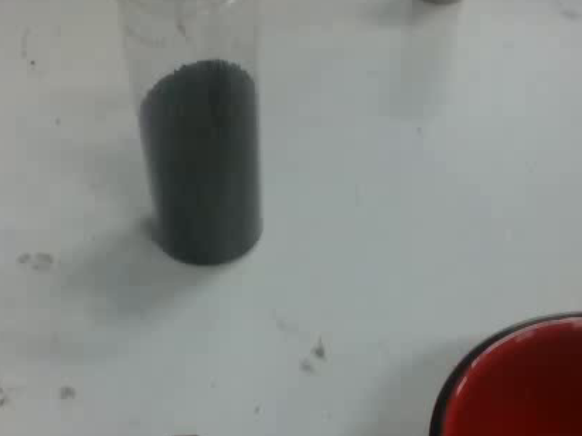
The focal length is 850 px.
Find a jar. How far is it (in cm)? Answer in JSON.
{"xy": [187, 19], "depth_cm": 36.7}
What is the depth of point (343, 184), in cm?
53.0
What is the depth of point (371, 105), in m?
0.576
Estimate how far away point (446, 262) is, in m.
0.487
